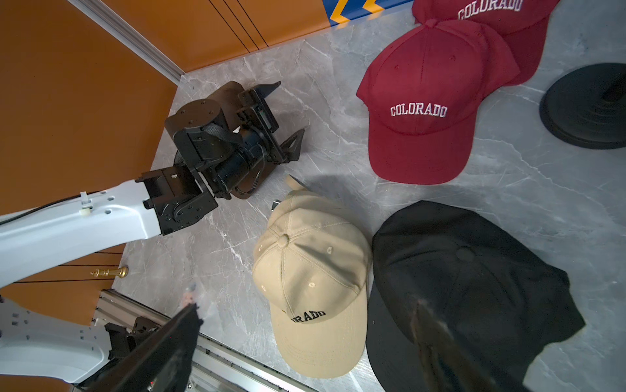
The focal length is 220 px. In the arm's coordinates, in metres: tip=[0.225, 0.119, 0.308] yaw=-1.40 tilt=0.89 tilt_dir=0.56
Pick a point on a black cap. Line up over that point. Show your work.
Black cap: pixel (467, 271)
Where the gripper would land: (377, 290)
Error right in the picture ≈ 0.093 m
Error up in the picture ≈ 0.020 m
Picture right, in the arm's axes = (cos(yaw), sin(yaw)) = (cos(-1.40), sin(-1.40)) = (0.170, -0.985)
Picture up, in the arm's axes = (-sin(yaw), cos(yaw)) = (0.985, 0.170)
Move = error right · picture right + error up · picture up = 0.093 · (0.170, -0.985) + 0.020 · (0.985, 0.170) = (0.036, -0.088) m
New position = tip + move = (0.225, 0.119) + (0.036, -0.088) = (0.261, 0.031) m
Distance to move = √(0.036² + (-0.088)²) = 0.095 m
Lined up before the move (within 0.02 m)? 0.095 ≥ 0.02, so no
